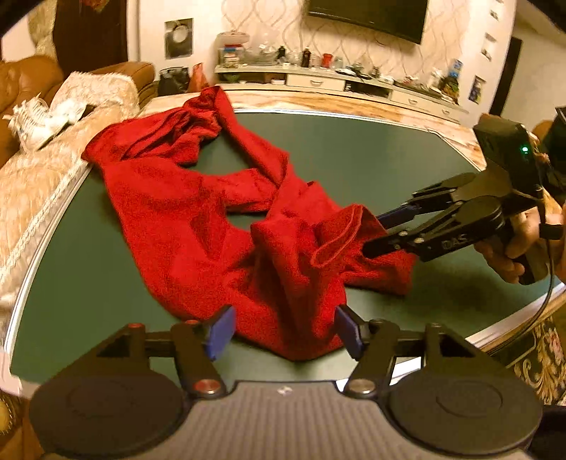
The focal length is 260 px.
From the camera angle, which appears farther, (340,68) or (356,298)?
(340,68)

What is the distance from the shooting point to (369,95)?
6.482 feet

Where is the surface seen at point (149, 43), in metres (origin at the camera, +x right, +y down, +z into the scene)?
(-1.182, -1.705, 1.540)

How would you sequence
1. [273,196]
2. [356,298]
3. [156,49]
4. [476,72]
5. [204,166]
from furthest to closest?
[476,72] → [156,49] → [204,166] → [273,196] → [356,298]

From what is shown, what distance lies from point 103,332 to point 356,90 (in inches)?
93.51

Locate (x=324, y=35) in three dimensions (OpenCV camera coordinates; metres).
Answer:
(0.334, -1.830, 1.779)

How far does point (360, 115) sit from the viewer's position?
745 millimetres

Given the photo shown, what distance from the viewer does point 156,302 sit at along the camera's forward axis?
237mm

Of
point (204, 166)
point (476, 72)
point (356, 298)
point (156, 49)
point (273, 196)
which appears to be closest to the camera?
point (356, 298)

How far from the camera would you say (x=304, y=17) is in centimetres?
163.4

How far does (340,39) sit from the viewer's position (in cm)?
181.6

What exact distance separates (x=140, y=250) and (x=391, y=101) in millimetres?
2417

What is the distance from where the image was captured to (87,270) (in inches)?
9.70

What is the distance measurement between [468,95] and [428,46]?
0.81 metres

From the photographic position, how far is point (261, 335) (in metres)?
0.21

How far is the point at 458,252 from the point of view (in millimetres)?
329

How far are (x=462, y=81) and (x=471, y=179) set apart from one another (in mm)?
3132

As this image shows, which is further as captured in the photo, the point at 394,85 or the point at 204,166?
the point at 394,85

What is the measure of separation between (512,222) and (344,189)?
271 mm

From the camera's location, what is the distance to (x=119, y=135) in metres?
0.34

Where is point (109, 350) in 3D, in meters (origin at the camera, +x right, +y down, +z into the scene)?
(-0.059, 0.036, 0.068)

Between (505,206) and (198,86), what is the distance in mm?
2196

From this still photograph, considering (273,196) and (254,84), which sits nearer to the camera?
(273,196)
